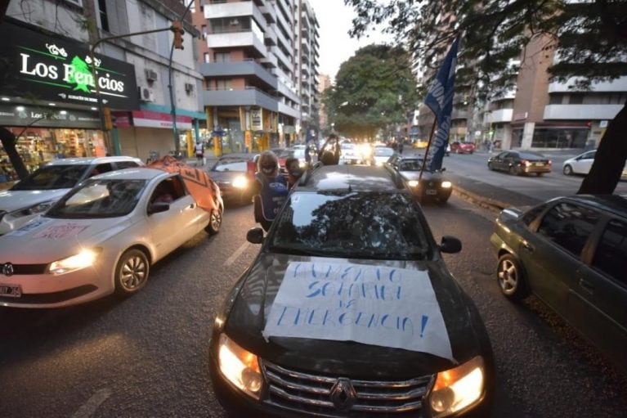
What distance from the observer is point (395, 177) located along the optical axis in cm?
412

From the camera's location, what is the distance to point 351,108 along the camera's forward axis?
50623mm

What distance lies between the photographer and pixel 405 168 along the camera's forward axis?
11087 mm

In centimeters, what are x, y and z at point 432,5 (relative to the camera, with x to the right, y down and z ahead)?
(314, -539, 796)

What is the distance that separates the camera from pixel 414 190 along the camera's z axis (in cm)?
946

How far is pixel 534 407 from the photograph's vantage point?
7.79ft

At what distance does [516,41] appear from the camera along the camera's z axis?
29.1 ft

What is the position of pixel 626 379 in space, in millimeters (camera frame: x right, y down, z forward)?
(2745, 1491, 2641)

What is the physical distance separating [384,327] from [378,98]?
50905mm

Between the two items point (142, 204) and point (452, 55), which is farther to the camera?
point (452, 55)

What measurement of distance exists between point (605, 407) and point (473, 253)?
344 cm

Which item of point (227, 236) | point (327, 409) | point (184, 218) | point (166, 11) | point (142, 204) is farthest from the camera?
point (166, 11)

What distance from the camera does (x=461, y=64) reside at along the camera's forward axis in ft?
33.6

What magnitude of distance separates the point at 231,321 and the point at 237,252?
12.2ft

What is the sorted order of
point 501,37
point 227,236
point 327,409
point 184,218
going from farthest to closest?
point 501,37, point 227,236, point 184,218, point 327,409

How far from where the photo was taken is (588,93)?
3831 cm

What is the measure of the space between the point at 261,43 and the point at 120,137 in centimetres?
2396

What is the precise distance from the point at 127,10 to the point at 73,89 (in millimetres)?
6983

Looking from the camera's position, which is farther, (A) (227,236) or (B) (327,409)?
(A) (227,236)

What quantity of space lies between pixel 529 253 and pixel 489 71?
762cm

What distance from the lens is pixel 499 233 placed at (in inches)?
177

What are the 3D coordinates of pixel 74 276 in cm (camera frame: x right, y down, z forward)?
(-269, 76, 340)
